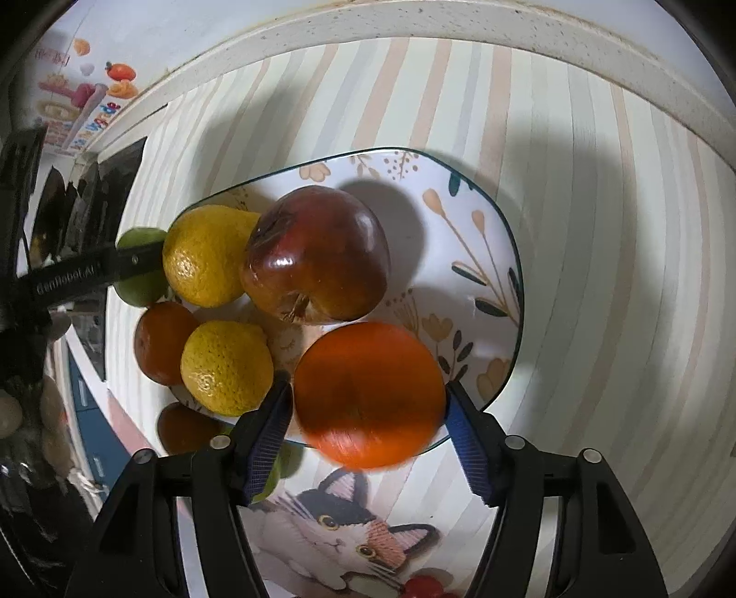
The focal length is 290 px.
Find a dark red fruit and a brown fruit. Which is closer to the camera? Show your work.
Dark red fruit: at (318, 253), depth ≈ 10.1 cm
Brown fruit: at (183, 428), depth ≈ 17.5 cm
Depths: 10.1 < 17.5
Closer: dark red fruit
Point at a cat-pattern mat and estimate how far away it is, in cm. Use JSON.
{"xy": [349, 528], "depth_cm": 16.9}
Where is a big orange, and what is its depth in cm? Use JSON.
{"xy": [368, 395], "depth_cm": 9.2}
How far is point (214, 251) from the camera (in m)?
0.127
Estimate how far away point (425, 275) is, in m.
0.144
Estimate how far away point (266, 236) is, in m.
0.102
